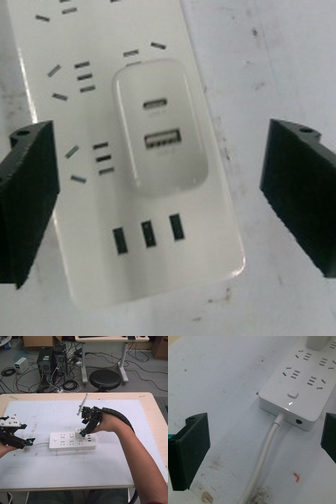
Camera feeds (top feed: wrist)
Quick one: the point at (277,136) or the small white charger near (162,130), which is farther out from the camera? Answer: small white charger near (162,130)
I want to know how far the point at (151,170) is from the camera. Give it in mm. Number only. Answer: 161
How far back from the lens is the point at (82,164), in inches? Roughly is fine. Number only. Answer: 6
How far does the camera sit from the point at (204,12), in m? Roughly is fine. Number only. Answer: 0.20
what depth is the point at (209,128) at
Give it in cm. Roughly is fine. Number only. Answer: 16
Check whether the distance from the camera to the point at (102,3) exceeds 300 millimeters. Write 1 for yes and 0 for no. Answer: 0
